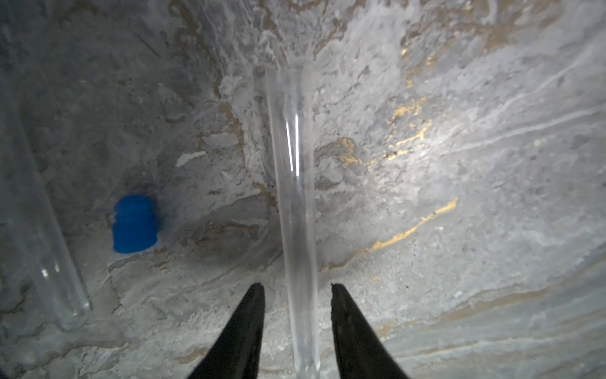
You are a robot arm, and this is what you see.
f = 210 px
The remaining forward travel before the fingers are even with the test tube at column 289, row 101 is 0.9 inches.
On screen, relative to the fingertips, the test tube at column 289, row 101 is higher.
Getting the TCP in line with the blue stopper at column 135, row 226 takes 2.8 inches to the left and 1.1 inches up.
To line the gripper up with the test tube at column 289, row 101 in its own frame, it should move 0.2 inches to the left and 3.0 inches up.
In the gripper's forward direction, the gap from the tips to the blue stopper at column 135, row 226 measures 0.4 inches.
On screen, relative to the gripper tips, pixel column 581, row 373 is lower.
